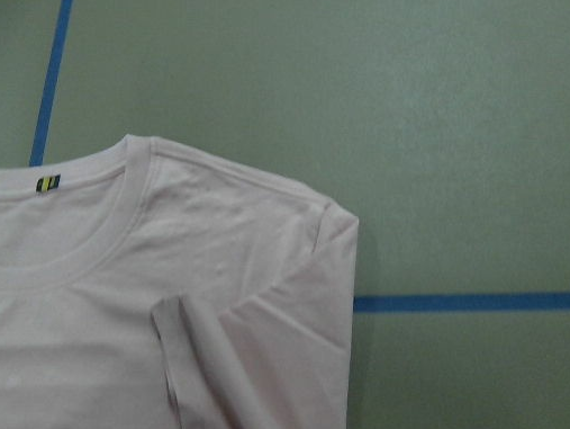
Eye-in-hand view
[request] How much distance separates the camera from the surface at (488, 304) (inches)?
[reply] 11.8 in.
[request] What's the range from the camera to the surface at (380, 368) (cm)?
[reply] 29.3 cm.
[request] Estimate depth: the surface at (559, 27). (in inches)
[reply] 14.2 in.
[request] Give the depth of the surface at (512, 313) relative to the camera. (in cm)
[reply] 29.6 cm.
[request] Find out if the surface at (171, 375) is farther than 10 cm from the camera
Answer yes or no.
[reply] Yes.
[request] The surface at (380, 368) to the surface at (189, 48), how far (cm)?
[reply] 26.4 cm.
